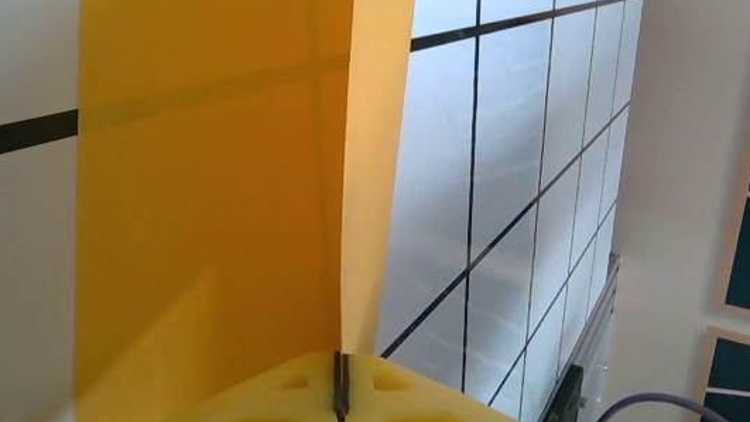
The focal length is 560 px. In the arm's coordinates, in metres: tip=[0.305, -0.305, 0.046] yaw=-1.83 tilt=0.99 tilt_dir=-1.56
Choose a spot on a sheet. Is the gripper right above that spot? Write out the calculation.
Sheet: at (209, 203)
Spot straight below the gripper: (192, 322)
Offset right in the picture ≈ 0.006 m
Offset up in the picture ≈ 0.024 m
Picture right, in the arm's axes = (cos(yaw), sin(yaw)) = (cos(-1.83), sin(-1.83)) = (-0.256, -0.967)
Picture up, in the arm's axes = (-sin(yaw), cos(yaw)) = (0.967, -0.256)
Move = offset right × picture right + offset up × picture up = 0.006 × (-0.256, -0.967) + 0.024 × (0.967, -0.256) = (0.022, -0.012) m
Goal = tip + move = (0.305, -0.305) + (0.022, -0.012) = (0.327, -0.317) m
Distance to move = √(0.022² + (-0.012)²) = 0.025 m
Lined up (within 0.02 m)? 0.025 ≥ 0.02, so no
